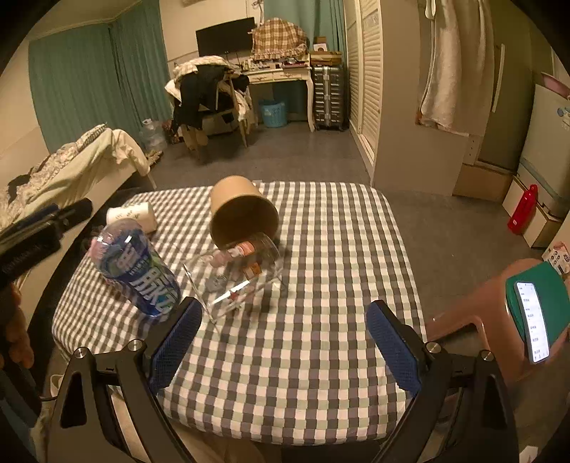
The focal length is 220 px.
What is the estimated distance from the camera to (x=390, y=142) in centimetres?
103.5

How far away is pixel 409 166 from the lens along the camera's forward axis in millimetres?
1108

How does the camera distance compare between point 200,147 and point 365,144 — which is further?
point 200,147

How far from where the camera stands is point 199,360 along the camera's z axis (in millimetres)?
192

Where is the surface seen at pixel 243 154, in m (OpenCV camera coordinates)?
(-0.364, -0.743, 1.812)

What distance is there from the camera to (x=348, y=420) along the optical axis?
13.9cm

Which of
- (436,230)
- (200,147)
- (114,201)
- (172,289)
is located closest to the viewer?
(172,289)

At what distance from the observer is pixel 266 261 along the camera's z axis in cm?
22.3

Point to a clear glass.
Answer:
[238,272]

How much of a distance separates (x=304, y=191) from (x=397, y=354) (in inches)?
13.57

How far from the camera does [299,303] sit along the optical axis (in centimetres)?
23.7

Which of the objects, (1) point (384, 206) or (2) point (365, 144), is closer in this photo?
(1) point (384, 206)

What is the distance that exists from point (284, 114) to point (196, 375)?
2600 millimetres

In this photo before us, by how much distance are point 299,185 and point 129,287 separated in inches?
12.88

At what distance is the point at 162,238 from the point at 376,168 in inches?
47.10

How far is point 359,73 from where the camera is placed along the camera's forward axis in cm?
133.8

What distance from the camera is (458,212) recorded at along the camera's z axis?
41.61 inches

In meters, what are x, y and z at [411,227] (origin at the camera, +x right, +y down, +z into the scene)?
(0.669, -0.064, 1.022)
